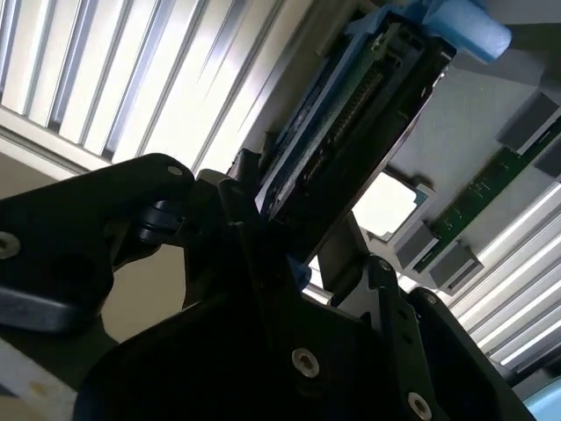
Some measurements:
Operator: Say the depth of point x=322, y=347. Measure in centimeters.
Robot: 7.1
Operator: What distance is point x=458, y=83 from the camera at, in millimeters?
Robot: 219
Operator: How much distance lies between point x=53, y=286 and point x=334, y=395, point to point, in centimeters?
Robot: 5.5
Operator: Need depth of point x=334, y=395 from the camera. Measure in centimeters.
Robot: 6.6
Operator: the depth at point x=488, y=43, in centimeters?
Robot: 6.9
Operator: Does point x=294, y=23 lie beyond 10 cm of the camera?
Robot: yep
